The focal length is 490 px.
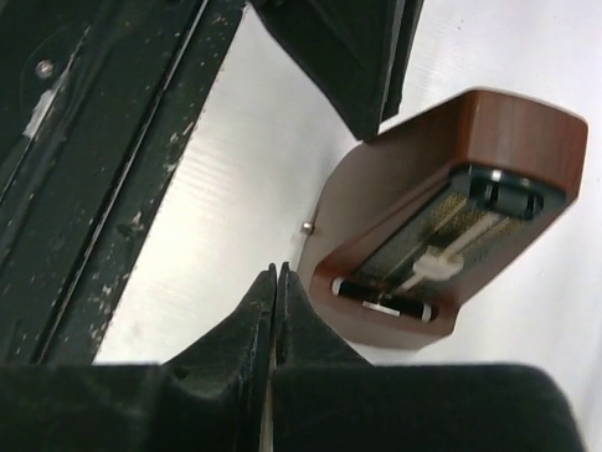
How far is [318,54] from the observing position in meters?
0.216

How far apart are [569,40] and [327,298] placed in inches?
11.52

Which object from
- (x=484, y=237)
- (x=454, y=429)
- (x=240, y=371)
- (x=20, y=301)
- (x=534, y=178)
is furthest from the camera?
(x=20, y=301)

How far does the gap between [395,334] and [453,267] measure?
0.303 ft

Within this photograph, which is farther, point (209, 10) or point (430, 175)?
point (209, 10)

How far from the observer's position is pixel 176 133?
1.135 feet

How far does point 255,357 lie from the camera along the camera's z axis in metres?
0.085

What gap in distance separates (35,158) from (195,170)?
10.7 centimetres

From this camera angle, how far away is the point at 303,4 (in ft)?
0.670

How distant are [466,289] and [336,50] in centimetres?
12.1

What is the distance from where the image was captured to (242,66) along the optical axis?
1.151 ft

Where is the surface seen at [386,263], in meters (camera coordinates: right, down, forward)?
(0.038, 0.017, 0.218)

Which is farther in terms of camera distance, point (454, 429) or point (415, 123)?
point (415, 123)

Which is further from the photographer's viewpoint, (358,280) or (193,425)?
(358,280)

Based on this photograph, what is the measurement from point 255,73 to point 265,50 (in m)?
0.021

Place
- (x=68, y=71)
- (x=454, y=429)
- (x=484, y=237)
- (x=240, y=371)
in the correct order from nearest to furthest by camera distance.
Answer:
(x=454, y=429)
(x=240, y=371)
(x=484, y=237)
(x=68, y=71)

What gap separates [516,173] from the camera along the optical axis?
0.133 metres

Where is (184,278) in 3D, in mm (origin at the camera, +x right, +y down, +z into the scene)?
(-75, 34, 315)

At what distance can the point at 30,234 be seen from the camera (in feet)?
1.033

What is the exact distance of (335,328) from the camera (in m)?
0.298

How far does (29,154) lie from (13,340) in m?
0.122

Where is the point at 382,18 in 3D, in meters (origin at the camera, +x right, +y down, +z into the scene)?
(0.034, -0.085, 0.197)

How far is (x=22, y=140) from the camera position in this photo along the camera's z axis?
324 millimetres
